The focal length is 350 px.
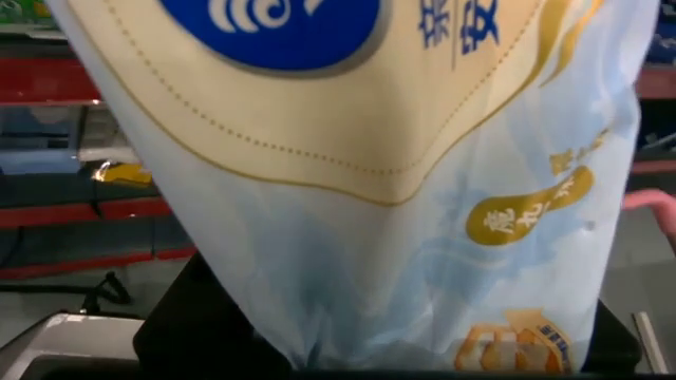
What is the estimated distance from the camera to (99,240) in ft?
3.206

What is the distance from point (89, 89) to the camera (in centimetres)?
29.3

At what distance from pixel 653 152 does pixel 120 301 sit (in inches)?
62.35

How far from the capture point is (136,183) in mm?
667

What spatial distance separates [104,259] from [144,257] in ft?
0.341

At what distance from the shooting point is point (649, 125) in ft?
3.087

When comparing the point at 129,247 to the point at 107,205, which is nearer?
the point at 107,205

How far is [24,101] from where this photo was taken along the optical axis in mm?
288

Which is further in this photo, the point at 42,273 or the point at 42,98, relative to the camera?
the point at 42,273

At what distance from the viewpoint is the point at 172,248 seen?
3.338ft

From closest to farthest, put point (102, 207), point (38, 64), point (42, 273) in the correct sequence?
1. point (38, 64)
2. point (102, 207)
3. point (42, 273)

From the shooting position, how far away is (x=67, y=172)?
64.1 cm

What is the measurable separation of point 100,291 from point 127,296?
73mm

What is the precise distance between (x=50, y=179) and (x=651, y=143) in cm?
141.8

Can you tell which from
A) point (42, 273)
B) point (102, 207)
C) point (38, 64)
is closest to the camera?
point (38, 64)

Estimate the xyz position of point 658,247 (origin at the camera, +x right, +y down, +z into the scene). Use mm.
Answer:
(1400, 241, 1493)

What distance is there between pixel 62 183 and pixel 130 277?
0.474 m

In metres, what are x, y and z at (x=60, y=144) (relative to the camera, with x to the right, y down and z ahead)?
(-0.492, -0.086, 0.616)

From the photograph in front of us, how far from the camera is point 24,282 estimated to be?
969mm

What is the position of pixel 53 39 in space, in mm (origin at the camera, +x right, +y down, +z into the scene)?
(-220, -119, 267)

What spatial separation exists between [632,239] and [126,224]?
1938 millimetres

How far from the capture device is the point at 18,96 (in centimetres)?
28.4
